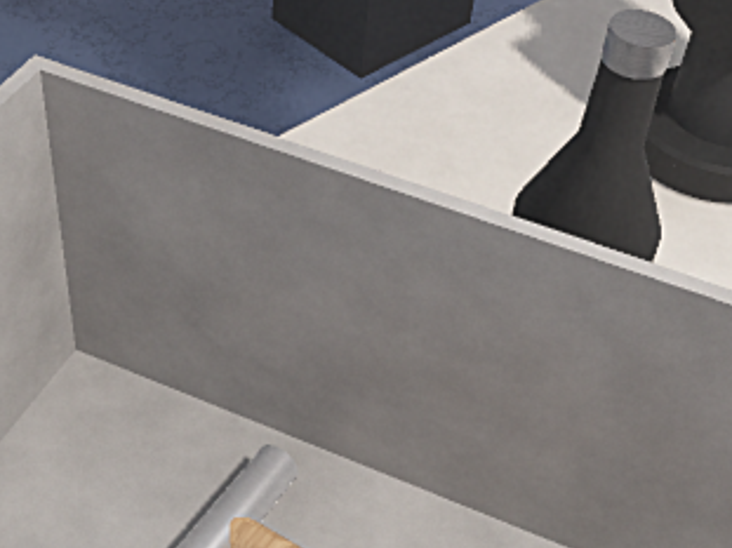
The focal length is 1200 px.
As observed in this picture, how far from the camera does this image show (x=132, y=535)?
0.672 meters

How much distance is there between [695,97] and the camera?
0.910 meters

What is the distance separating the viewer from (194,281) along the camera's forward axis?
67.2 centimetres

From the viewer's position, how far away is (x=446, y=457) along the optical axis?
683mm

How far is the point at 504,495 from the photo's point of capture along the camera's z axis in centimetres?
68.4

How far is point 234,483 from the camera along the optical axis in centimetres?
67.5
